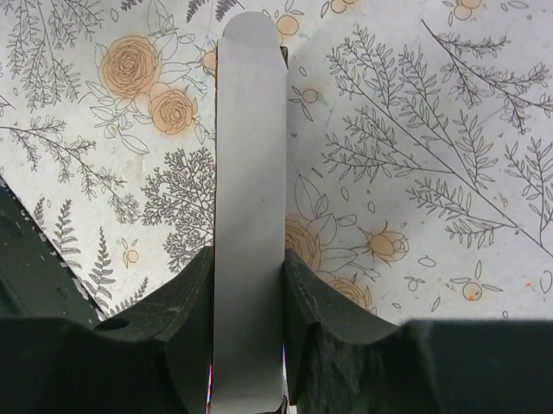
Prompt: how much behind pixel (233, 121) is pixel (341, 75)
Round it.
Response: approx. 0.08 m

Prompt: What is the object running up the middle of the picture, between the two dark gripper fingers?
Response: It is a long, narrow, pale grey object with a rounded end, which looks like a slim carton.

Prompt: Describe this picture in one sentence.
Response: A dark gripper is positioned around a long, pale grey object over a light surface printed with orange flowers and dark leafy sprigs.

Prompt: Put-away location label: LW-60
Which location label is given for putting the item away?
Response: Location LW-60

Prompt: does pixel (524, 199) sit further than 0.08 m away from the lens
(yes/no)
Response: yes

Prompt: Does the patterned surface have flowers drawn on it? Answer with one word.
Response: Yes

